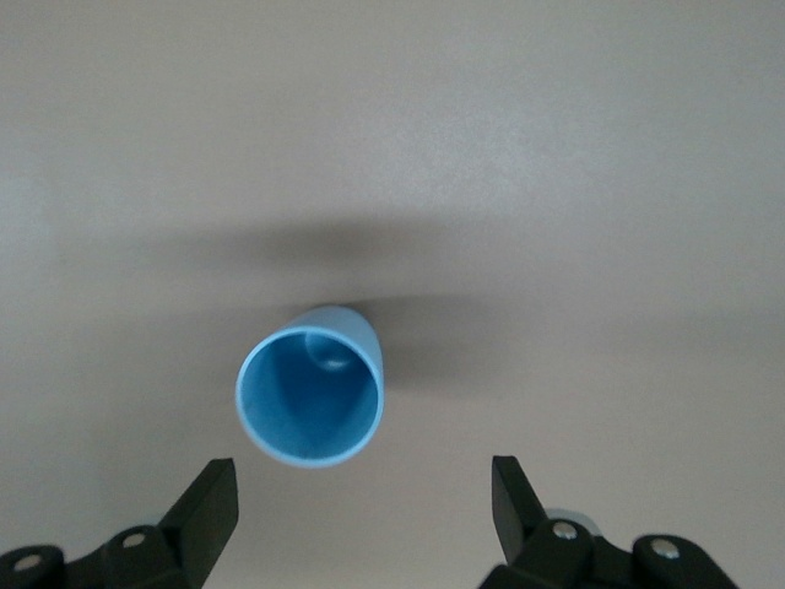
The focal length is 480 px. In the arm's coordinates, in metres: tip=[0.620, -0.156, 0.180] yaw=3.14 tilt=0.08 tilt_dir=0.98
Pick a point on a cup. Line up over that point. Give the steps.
Cup: pixel (312, 381)
Where the gripper would land: (381, 377)
Offset right in the picture ≈ -0.054 m
Offset up in the picture ≈ -0.030 m
Picture right, in the arm's axes = (cos(yaw), sin(yaw)) = (cos(3.14), sin(3.14)) = (-1.000, 0.002)
Picture up, in the arm's axes = (-sin(yaw), cos(yaw)) = (-0.002, -1.000)
Move = offset right · picture right + offset up · picture up = -0.054 · (-1.000, 0.002) + (-0.030) · (-0.002, -1.000) = (0.054, 0.030) m
Goal = tip + move = (0.620, -0.156) + (0.054, 0.030) = (0.674, -0.126) m
Distance to move = √(0.054² + 0.030²) = 0.062 m
Lined up before the move (within 0.02 m)? 0.062 ≥ 0.02, so no
